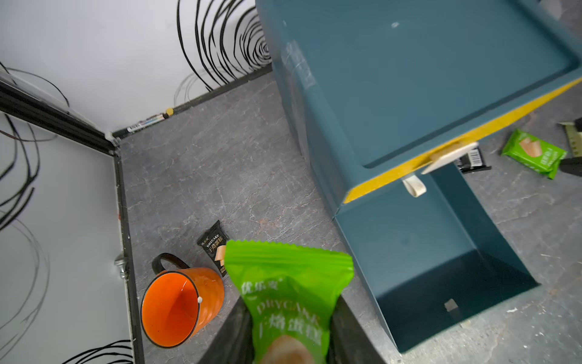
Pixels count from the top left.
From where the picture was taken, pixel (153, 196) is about 41.4 centimetres away.
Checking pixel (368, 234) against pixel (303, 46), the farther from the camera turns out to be pixel (368, 234).
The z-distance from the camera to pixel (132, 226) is 40.4 centimetres.
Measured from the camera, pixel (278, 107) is 42.4 centimetres away.
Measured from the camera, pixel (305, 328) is 6.9 centimetres away.
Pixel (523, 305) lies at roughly 28.9 centimetres from the camera.
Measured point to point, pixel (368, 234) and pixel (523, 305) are 22.6 centimetres apart.
